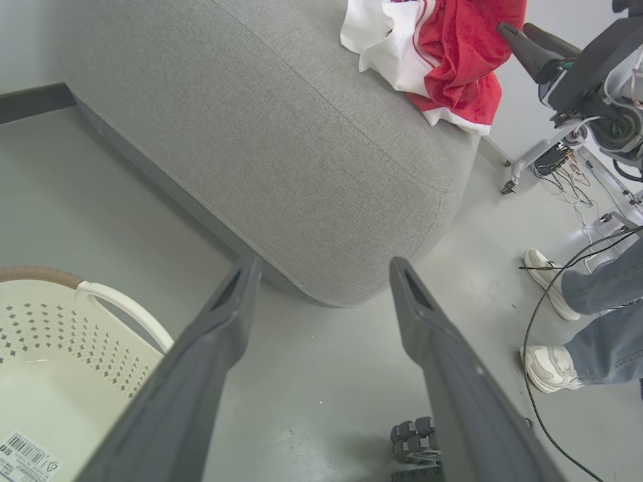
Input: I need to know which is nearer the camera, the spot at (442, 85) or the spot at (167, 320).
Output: the spot at (442, 85)
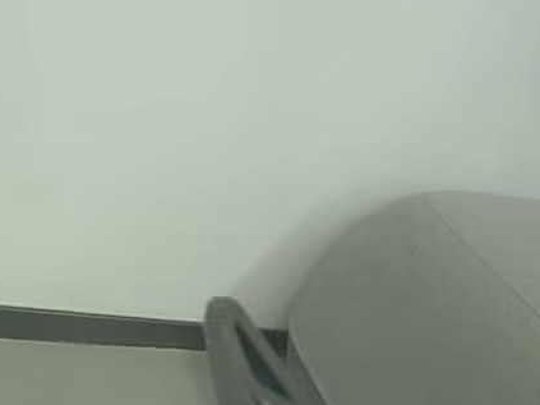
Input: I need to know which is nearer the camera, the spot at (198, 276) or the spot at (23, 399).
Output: the spot at (23, 399)
